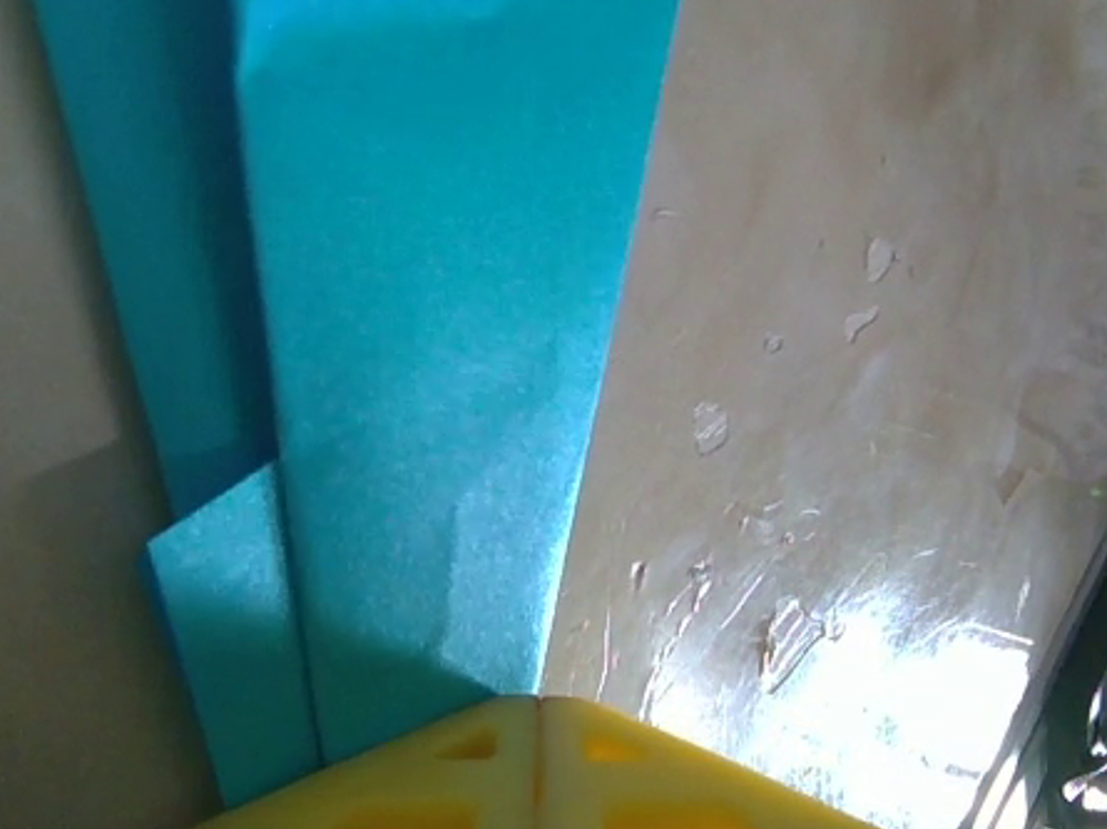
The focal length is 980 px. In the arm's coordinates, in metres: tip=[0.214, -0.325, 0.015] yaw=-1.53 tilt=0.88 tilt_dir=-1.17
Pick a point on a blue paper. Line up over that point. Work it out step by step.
Blue paper: at (215, 563)
Spot straight below the gripper: (502, 732)
Error right in the image ≈ -0.032 m
Error up in the image ≈ 0.027 m
Image right, in the arm's axes = (cos(yaw), sin(yaw)) = (cos(-1.53), sin(-1.53)) = (0.041, -0.999)
Image up, in the arm's axes = (-sin(yaw), cos(yaw)) = (0.999, 0.041)
Move = error right × image right + error up × image up = -0.032 × (0.041, -0.999) + 0.027 × (0.999, 0.041) = (0.026, 0.033) m
Goal = tip + move = (0.214, -0.325) + (0.026, 0.033) = (0.240, -0.292) m
Distance to move = √(0.026² + 0.033²) = 0.042 m
Lined up already (within 0.02 m)? 0.042 ≥ 0.02, so no
